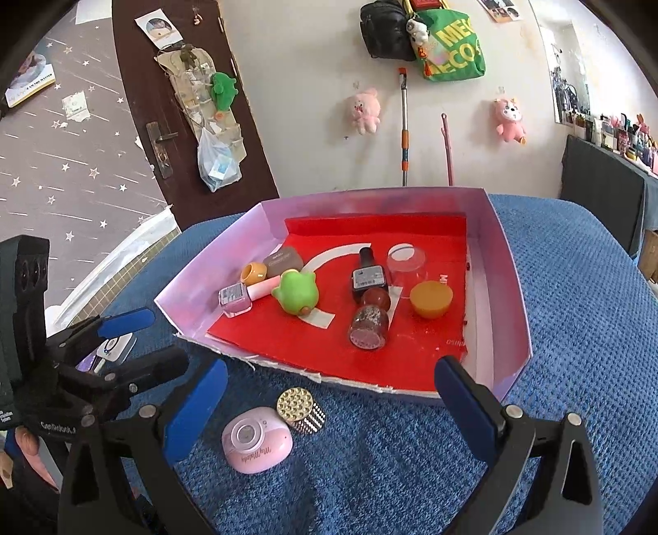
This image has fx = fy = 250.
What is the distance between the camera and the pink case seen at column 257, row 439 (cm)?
13.7 cm

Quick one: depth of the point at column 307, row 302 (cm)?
23.8 cm

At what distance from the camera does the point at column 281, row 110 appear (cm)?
118.9 cm

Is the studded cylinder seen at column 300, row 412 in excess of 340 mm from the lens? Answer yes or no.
no

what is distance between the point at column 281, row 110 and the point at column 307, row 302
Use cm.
142.7 cm

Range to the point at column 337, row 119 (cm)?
116.0 cm

